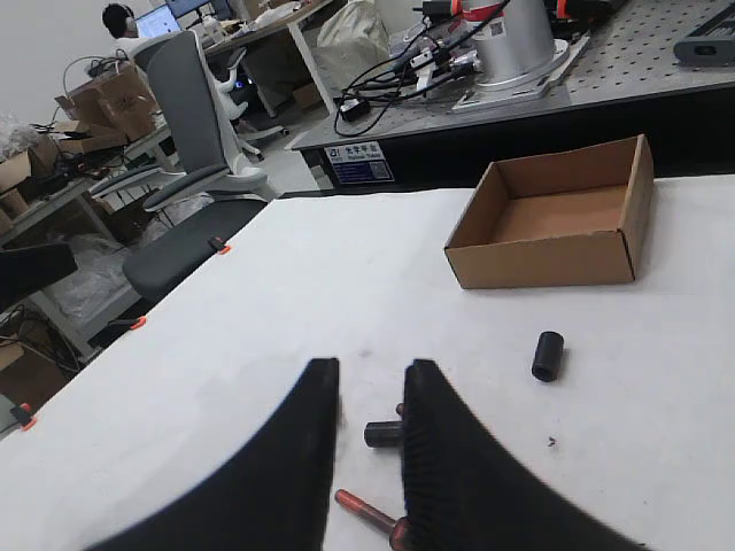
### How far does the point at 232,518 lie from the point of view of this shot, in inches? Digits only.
2.6

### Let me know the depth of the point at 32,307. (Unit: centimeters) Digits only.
236.0

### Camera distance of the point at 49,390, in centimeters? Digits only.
228.9

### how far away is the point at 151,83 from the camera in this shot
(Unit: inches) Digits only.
76.1

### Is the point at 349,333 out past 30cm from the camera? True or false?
True.

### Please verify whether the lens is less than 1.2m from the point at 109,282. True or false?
False.

